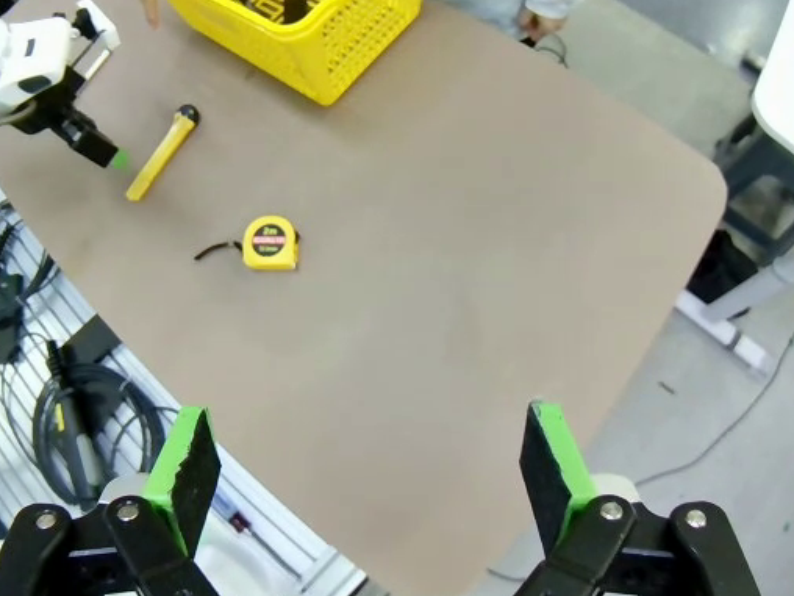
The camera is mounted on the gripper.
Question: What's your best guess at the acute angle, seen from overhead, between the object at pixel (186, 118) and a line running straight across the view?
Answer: around 61°

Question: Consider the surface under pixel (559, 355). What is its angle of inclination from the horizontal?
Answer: around 0°

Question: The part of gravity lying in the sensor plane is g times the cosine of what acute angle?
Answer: around 75°

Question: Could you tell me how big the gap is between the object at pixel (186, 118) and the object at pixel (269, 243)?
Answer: around 118mm

